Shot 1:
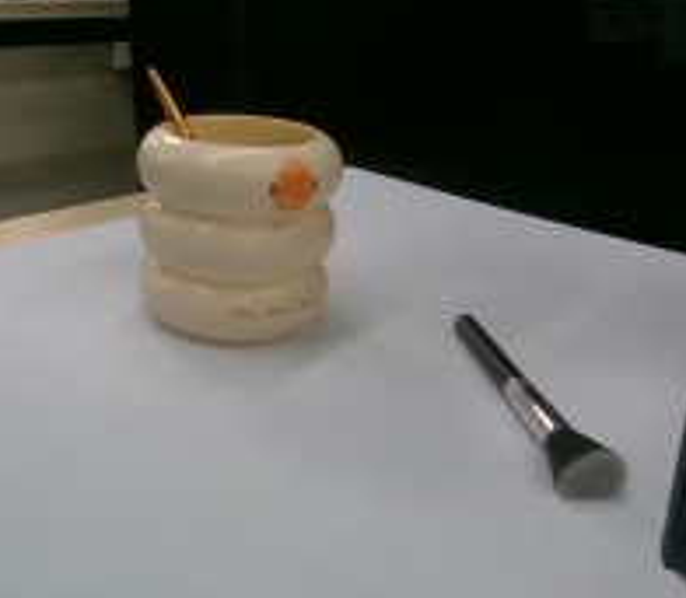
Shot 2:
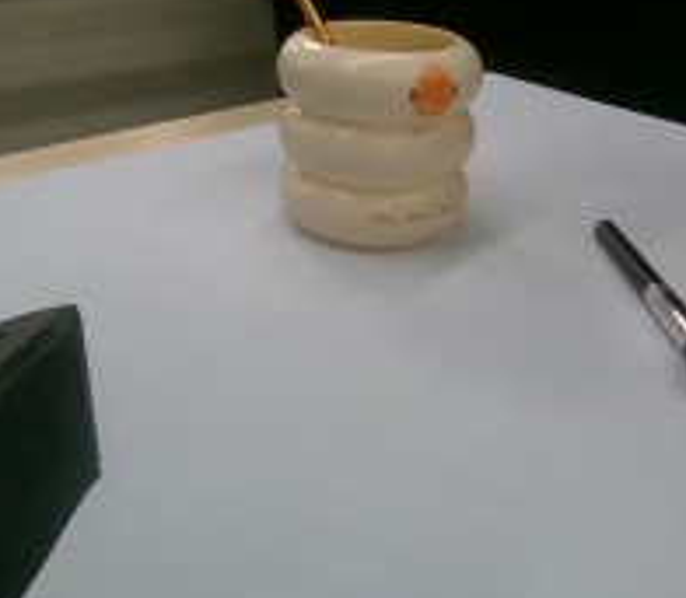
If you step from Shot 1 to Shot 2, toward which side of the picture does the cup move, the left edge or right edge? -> right edge
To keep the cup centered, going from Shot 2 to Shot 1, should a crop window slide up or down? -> down
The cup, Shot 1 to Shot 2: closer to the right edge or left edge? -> right edge
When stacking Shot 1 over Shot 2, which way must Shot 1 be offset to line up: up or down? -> up
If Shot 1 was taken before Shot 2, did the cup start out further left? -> yes
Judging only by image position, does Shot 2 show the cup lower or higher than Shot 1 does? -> higher
